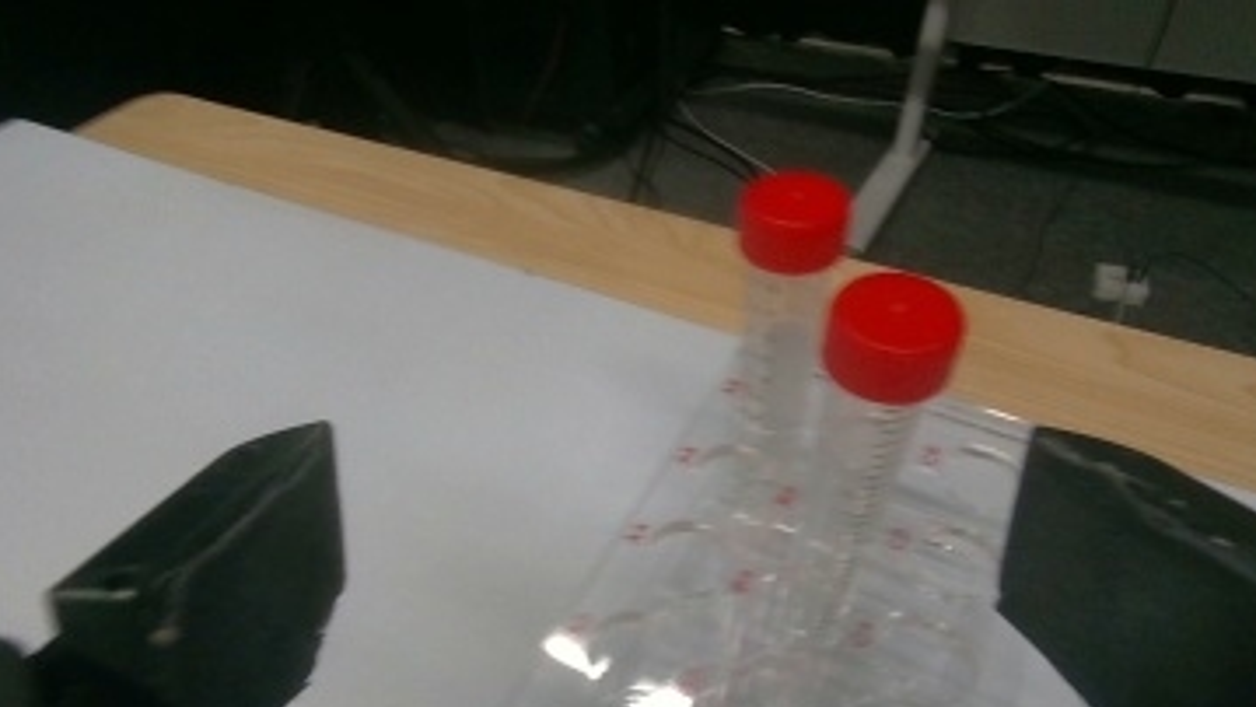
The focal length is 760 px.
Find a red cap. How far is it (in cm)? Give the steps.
Location: (897, 323)
Endpoints: (831, 317), (954, 358)
Span in the image = √((954 − 831)² + (358 − 317)²) = 130 px
Real span ≈ 1.9 cm
Depth = focal length × real span ÷ span in the image = 760 × 1.9 ÷ 130 = 11.1 cm
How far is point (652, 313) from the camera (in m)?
0.32
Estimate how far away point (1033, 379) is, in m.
0.31
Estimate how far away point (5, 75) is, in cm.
90.9
